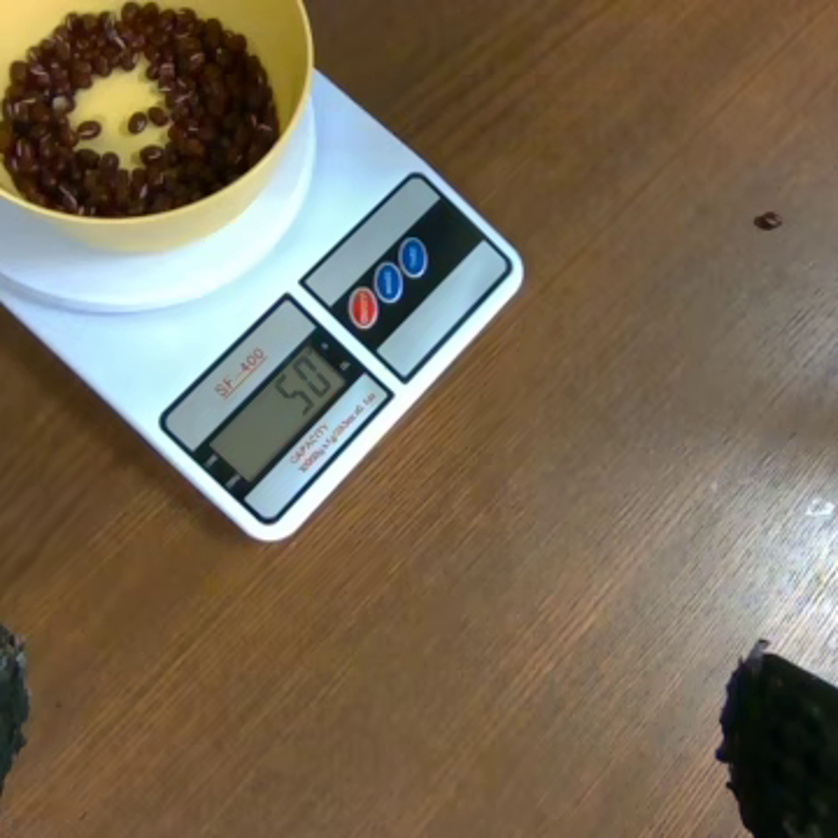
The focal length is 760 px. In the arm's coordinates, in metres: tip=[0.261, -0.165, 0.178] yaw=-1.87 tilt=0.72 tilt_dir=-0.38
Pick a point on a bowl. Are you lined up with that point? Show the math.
Bowl: at (236, 206)
Spot straight below the gripper: (346, 643)
Offset right in the picture ~ -0.040 m
Offset up in the picture ~ 0.137 m
Picture right, in the arm's axes = (cos(yaw), sin(yaw)) = (cos(-1.87), sin(-1.87)) = (-0.295, -0.956)
Picture up, in the arm's axes = (-sin(yaw), cos(yaw)) = (0.956, -0.295)
Move = offset right * picture right + offset up * picture up = -0.040 * (-0.295, -0.956) + 0.137 * (0.956, -0.295) = (0.143, -0.002) m
Goal = tip + move = (0.261, -0.165) + (0.143, -0.002) = (0.404, -0.167) m
Length of the move = sqrt(0.143**2 + (-0.002)**2) = 0.143 m
Lined up (within 0.02 m)? 0.143 >= 0.02, so no
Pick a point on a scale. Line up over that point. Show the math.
Scale: at (445, 289)
Spot straight below the gripper: (346, 643)
Offset right in the picture ~ 0.036 m
Offset up in the picture ~ 0.132 m
Picture right, in the arm's axes = (cos(yaw), sin(yaw)) = (cos(-1.87), sin(-1.87)) = (-0.295, -0.956)
Picture up, in the arm's axes = (-sin(yaw), cos(yaw)) = (0.956, -0.295)
Move = offset right * picture right + offset up * picture up = 0.036 * (-0.295, -0.956) + 0.132 * (0.956, -0.295) = (0.116, -0.073) m
Goal = tip + move = (0.261, -0.165) + (0.116, -0.073) = (0.377, -0.238) m
Length of the move = sqrt(0.116**2 + (-0.073)**2) = 0.137 m
Lined up before the move (within 0.02 m)? 0.137 >= 0.02, so no
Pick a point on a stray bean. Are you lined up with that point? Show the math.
Stray bean: at (771, 222)
Spot straight below the gripper: (346, 643)
Offset right in the picture ~ 0.188 m
Offset up in the picture ~ 0.182 m
Picture right, in the arm's axes = (cos(yaw), sin(yaw)) = (cos(-1.87), sin(-1.87)) = (-0.295, -0.956)
Picture up, in the arm's axes = (-sin(yaw), cos(yaw)) = (0.956, -0.295)
Move = offset right * picture right + offset up * picture up = 0.188 * (-0.295, -0.956) + 0.182 * (0.956, -0.295) = (0.119, -0.233) m
Goal = tip + move = (0.261, -0.165) + (0.119, -0.233) = (0.380, -0.398) m
Length of the move = sqrt(0.119**2 + (-0.233)**2) = 0.262 m
Lined up (within 0.02 m)? 0.262 >= 0.02, so no
